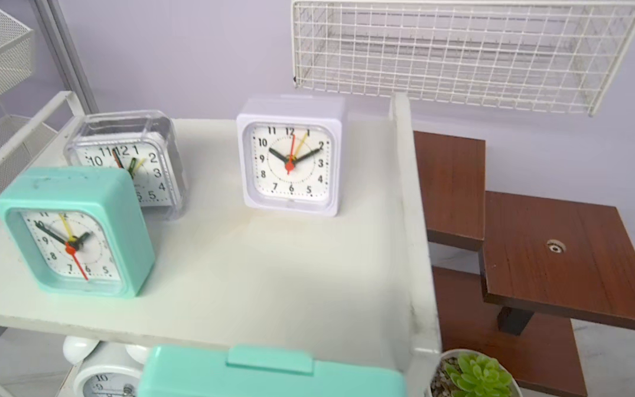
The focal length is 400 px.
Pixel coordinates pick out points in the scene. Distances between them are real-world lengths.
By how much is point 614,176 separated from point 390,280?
498 mm

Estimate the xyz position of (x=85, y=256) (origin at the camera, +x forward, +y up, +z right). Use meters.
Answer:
(0.186, -0.027, -0.119)

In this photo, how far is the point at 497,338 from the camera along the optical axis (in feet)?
1.820

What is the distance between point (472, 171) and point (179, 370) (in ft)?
1.381

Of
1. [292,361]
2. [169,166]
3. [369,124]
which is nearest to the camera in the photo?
[292,361]

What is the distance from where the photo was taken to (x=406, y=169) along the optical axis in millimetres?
249

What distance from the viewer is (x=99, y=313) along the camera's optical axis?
0.640 feet

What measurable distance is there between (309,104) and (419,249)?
9.3cm

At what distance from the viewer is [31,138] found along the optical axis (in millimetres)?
291

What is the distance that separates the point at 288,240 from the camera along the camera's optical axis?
236mm

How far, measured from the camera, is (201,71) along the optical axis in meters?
0.635

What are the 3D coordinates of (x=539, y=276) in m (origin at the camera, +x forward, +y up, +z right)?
(0.442, -0.077, 0.223)

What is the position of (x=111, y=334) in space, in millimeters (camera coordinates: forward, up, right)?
(191, -67, -109)

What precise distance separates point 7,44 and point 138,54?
23.4 cm

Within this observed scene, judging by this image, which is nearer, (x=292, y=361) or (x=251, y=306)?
(x=292, y=361)

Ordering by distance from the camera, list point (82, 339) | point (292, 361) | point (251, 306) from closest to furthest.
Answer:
point (292, 361) → point (251, 306) → point (82, 339)

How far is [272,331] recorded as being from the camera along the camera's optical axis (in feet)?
0.629

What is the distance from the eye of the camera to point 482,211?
0.411m

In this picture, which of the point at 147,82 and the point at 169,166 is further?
the point at 147,82

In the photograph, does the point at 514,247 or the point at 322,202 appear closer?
the point at 322,202

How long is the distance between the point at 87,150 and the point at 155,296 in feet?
0.294

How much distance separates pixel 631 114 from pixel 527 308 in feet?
0.870

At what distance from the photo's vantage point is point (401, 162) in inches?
10.02
